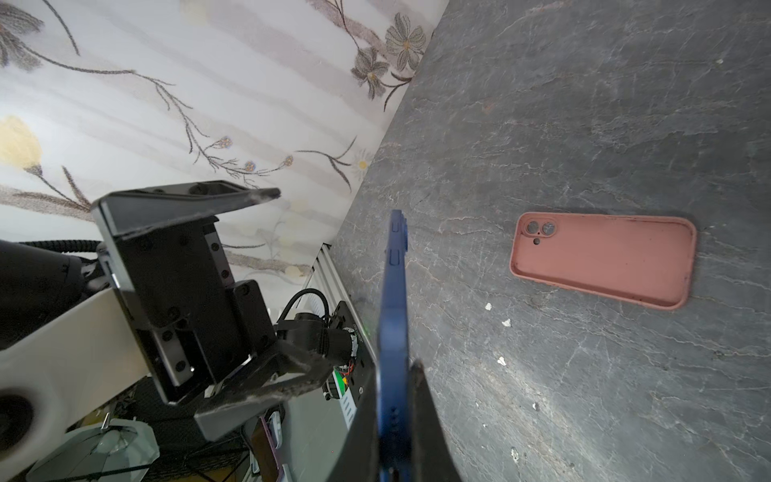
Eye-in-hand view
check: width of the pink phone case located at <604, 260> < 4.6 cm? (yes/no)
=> no
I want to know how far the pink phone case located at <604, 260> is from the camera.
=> 0.268 m
